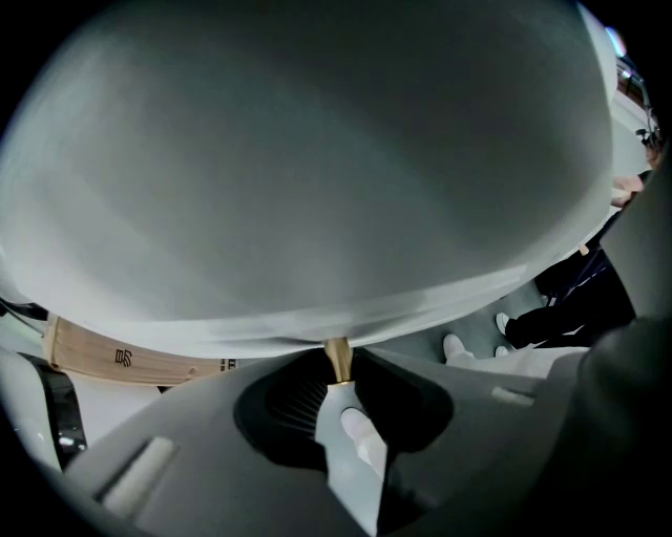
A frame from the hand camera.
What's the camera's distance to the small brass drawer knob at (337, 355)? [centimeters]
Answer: about 9.4 cm
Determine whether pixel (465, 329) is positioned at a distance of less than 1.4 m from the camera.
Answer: yes
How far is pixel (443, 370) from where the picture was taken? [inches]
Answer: about 2.2 in
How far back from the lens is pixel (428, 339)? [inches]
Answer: about 26.9 in
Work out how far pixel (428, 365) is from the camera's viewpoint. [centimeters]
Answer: about 6.4 cm
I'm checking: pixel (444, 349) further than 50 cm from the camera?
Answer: yes
